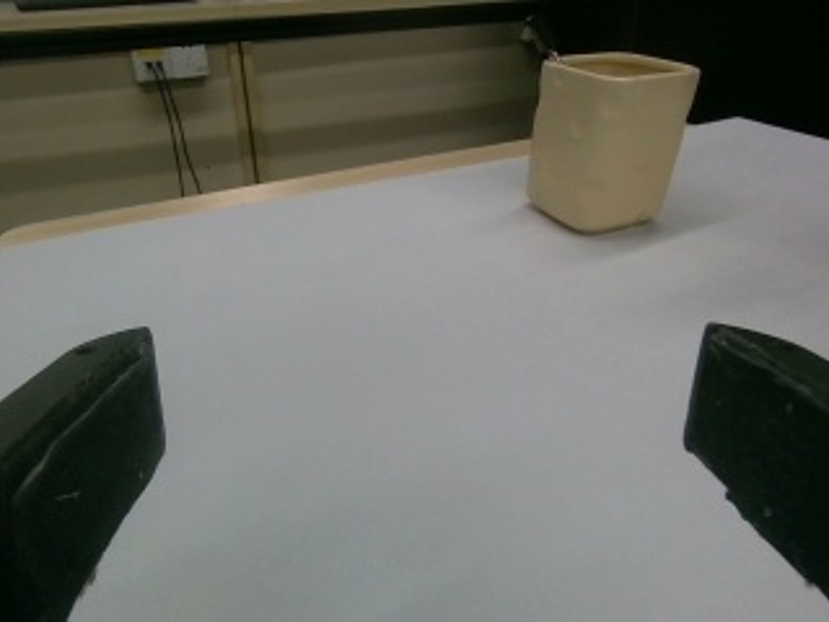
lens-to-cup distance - 36.1cm
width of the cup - 9.9cm
